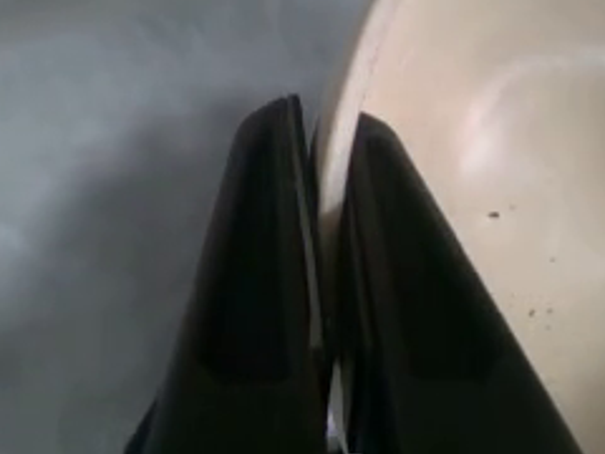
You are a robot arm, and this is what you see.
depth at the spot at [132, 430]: 0.712 m
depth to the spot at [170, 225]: 0.709 m
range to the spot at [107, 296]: 0.704 m
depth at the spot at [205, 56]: 0.705 m
